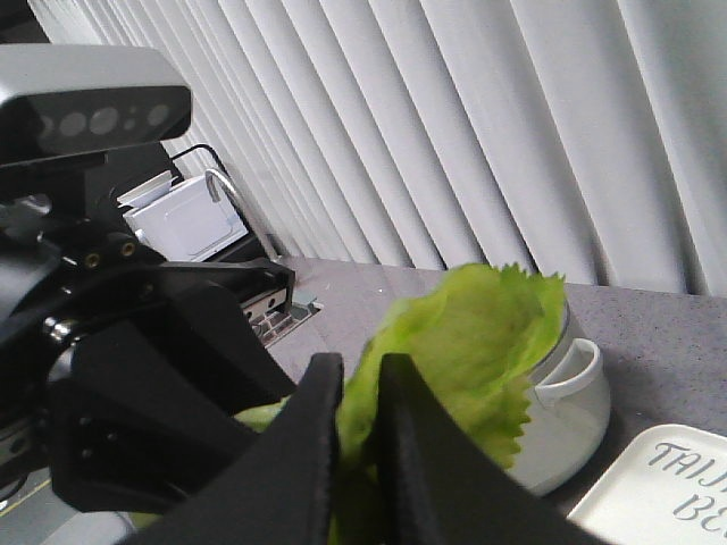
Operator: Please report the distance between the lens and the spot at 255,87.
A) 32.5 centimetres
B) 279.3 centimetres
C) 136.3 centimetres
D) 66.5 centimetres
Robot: C) 136.3 centimetres
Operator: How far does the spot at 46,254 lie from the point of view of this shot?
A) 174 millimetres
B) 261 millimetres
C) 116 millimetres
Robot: A) 174 millimetres
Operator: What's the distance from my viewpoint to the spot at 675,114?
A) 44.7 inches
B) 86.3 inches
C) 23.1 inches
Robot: C) 23.1 inches
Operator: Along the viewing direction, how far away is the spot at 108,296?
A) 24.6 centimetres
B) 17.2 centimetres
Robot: B) 17.2 centimetres
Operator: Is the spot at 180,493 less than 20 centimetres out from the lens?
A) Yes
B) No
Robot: A) Yes
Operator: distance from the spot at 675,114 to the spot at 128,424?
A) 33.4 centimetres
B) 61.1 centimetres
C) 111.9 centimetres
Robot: B) 61.1 centimetres
